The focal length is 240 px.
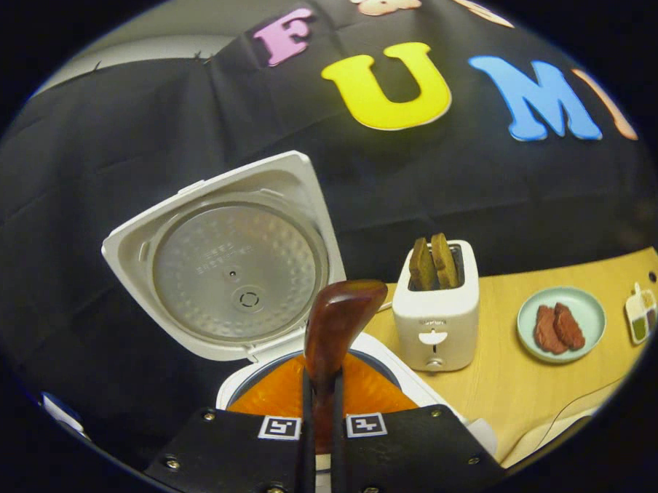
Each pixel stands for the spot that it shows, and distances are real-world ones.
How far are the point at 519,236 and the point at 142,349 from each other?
4.402ft

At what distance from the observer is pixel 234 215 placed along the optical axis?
8.09 inches

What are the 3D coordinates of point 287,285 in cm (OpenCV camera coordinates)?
(-4.6, 4.9, 25.0)

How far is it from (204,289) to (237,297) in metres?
0.038

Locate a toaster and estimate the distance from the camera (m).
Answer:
(436, 315), 0.253 m

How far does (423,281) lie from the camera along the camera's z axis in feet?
1.049

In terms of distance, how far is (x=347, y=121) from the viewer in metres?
0.566

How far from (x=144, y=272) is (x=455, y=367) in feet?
1.477

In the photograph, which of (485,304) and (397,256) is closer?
(485,304)

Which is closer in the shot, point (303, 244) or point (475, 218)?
point (303, 244)

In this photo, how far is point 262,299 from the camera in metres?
0.247

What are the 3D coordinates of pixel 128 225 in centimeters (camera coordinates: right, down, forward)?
(-18.6, -2.4, 15.6)

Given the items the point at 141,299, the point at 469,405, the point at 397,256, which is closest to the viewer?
the point at 141,299

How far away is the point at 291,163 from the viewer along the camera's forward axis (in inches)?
7.82

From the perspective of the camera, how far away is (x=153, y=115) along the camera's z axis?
0.633m

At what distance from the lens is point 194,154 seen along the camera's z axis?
79.1 centimetres

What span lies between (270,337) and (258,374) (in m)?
0.056

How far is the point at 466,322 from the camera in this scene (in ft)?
0.781
